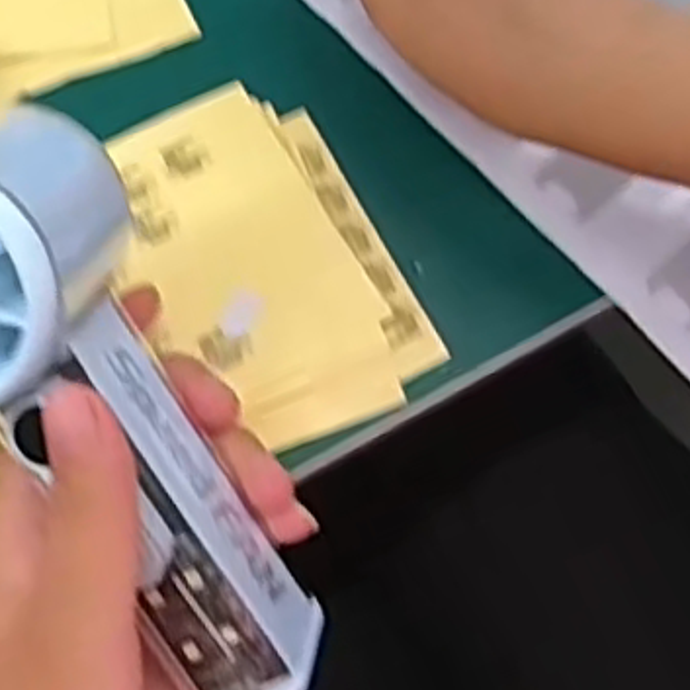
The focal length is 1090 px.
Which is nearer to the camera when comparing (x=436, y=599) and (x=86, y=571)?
(x=86, y=571)

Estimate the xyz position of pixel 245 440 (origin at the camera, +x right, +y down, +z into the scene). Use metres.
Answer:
(-0.026, 0.023, 0.282)

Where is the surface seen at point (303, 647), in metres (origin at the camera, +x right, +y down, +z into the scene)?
(-0.010, 0.071, 0.273)

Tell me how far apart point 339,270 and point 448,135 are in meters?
0.068

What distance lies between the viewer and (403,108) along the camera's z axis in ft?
1.307

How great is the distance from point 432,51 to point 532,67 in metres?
0.035

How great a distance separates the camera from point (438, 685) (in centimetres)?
53.4

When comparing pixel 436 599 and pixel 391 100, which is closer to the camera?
pixel 391 100

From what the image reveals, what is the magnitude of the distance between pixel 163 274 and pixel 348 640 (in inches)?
9.68

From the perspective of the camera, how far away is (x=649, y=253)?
386 millimetres

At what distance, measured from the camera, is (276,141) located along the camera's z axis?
0.387m

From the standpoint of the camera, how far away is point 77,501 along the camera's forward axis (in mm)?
228

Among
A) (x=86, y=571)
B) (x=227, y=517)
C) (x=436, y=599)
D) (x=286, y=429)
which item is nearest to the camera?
(x=86, y=571)

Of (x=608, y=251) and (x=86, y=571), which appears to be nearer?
(x=86, y=571)

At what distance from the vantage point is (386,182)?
392 mm

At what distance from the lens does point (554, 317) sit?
381 millimetres

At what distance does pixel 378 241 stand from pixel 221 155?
64mm

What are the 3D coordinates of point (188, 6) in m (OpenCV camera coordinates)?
(-0.060, -0.131, 0.405)

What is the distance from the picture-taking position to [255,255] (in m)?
0.375

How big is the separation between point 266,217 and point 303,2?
0.092m

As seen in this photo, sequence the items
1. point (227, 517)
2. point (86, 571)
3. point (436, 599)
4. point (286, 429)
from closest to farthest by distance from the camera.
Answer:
point (86, 571)
point (227, 517)
point (286, 429)
point (436, 599)

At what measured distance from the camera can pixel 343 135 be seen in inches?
15.54

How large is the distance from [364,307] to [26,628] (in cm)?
17.1
